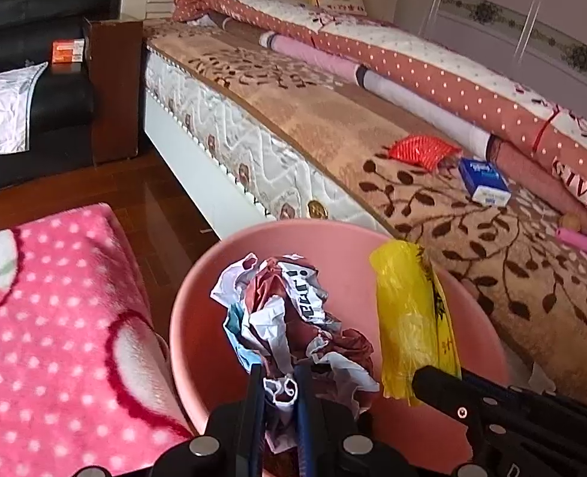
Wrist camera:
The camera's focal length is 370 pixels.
Between the bed seen at (464, 235) and the black armchair seen at (67, 94), what's closest to the camera?
a: the black armchair
b: the bed

b: the bed

Please report the distance between the lens and the red packet seen at (422, 150).
a: 338.8 cm
b: 46.5 cm
c: 174.8 cm
d: 90.2 cm

b: 46.5 cm

Which is the more faraway one, the pink tube seen at (584, 242) or the wrapper seen at (408, 320)?
a: the wrapper
b: the pink tube

b: the pink tube

By how much does the camera's distance to pixel (480, 3) exceed its distance to pixel (84, 311)?
a: 68.1 cm
b: 191.7 cm
c: 114.2 cm

b: 191.7 cm

Let me know whether the pink plastic bin seen at (348, 248) is farther from the camera than 50 cm.
a: Yes
b: No

b: No

What depth would a depth sensor at the camera report for the blue tissue pack seen at (482, 180)?
a: 15.7 cm
b: 43.4 cm
c: 26.1 cm

b: 43.4 cm

Give the 3D distance separating the black armchair seen at (67, 94) and the pink tube seen at (584, 242).
a: 352.1 cm
b: 560.2 cm
c: 139.1 cm
d: 221.3 cm

c: 139.1 cm

